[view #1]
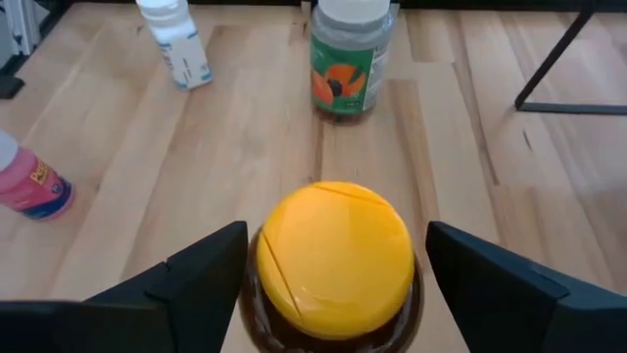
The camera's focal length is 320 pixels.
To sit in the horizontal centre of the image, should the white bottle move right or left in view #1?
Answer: right
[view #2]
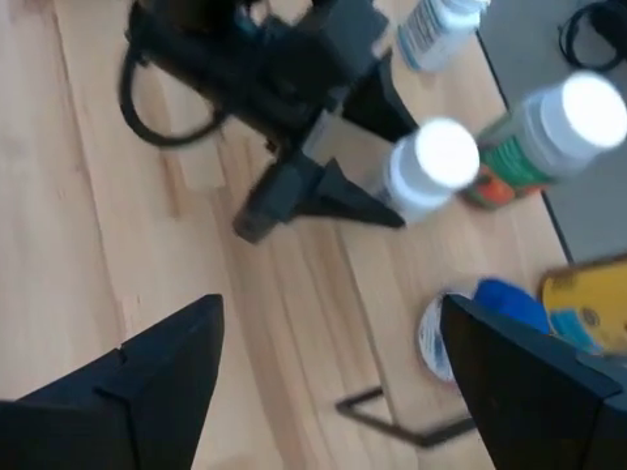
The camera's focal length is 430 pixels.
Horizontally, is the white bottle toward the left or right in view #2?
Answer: right
